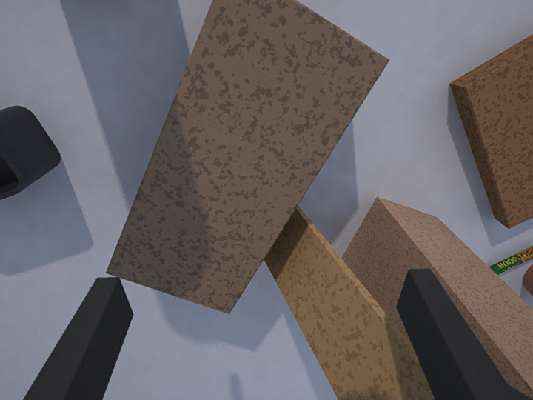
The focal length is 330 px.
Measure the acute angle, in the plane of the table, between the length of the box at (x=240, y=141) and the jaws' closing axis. 61 deg
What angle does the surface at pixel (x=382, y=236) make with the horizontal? 90 deg
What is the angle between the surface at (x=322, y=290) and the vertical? 19 deg
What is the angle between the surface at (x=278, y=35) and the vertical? 90 deg
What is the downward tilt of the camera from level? 63 deg
